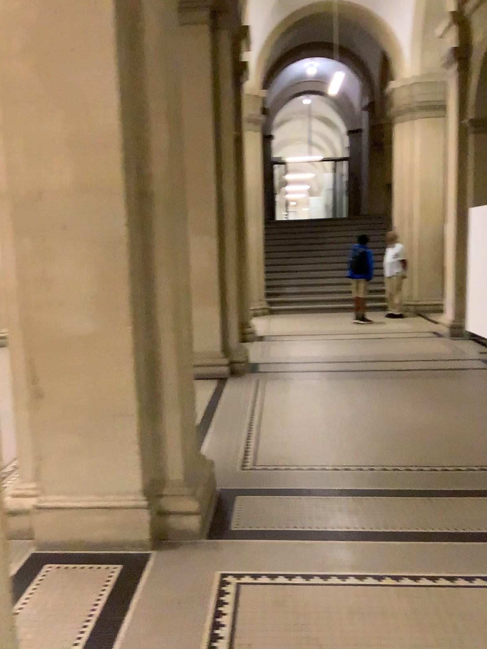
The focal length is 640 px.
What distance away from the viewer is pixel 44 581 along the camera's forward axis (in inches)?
116

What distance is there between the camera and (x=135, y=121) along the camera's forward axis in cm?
313

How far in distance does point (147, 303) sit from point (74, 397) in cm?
59

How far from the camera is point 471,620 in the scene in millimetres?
2531

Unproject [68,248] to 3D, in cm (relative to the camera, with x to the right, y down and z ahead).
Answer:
(-84, -37, 310)

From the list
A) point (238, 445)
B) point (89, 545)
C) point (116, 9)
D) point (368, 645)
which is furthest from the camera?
point (238, 445)

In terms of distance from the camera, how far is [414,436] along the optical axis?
15.9ft

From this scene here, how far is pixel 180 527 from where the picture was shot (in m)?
3.32

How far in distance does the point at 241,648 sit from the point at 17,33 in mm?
2893

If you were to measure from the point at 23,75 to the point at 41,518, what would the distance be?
2189mm

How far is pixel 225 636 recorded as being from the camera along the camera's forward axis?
2465mm

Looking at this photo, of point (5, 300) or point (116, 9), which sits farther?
point (5, 300)

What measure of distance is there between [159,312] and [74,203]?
674 millimetres

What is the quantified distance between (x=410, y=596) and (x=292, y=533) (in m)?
0.79

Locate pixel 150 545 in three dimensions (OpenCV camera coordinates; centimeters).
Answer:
(-48, 113, 325)

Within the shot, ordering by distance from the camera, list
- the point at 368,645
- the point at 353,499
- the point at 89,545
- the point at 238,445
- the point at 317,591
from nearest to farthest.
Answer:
the point at 368,645 < the point at 317,591 < the point at 89,545 < the point at 353,499 < the point at 238,445

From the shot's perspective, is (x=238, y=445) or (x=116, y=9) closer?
(x=116, y=9)

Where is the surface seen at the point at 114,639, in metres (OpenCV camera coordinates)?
(-0.50, 1.23, 2.46)

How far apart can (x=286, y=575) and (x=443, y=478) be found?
1564mm

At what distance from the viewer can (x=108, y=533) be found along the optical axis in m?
3.25

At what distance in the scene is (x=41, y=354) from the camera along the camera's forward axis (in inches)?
126

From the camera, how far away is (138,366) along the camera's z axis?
3.24 m

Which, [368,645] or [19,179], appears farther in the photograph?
[19,179]
